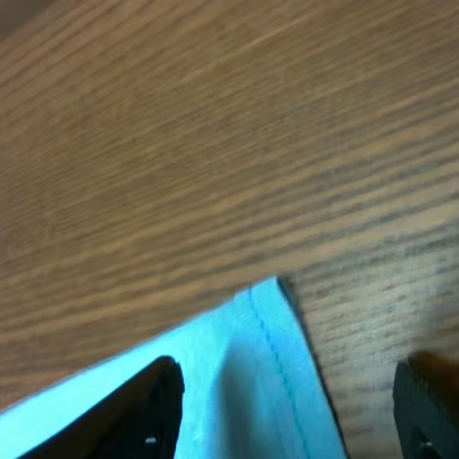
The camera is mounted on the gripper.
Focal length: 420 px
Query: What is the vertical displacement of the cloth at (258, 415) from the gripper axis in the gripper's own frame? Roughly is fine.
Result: The TCP, moving up or down in the tool frame to center on the cloth, needs to go 0.02 m down.
